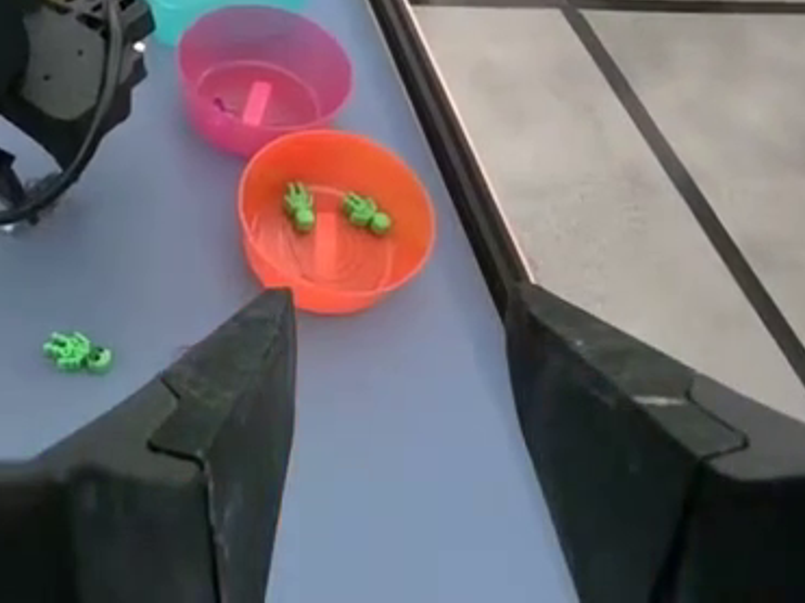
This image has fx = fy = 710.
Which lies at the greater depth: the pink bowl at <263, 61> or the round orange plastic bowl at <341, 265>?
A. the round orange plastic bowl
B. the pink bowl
B.
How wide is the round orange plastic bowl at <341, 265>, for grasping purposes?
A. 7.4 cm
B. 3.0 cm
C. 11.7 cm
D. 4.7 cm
C.
